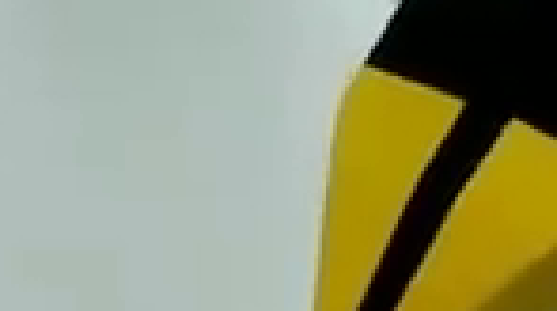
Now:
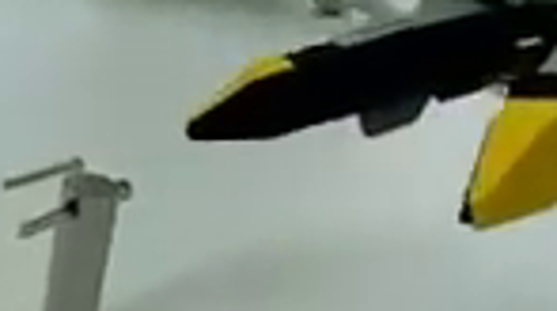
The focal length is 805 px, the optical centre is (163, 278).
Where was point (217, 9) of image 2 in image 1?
out of view
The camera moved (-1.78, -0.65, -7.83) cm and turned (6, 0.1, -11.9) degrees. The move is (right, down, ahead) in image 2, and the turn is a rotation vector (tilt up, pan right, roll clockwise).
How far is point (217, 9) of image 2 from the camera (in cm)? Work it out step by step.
In image 1: out of view, so can't triangulate
Estimated depth: about 80.1 cm
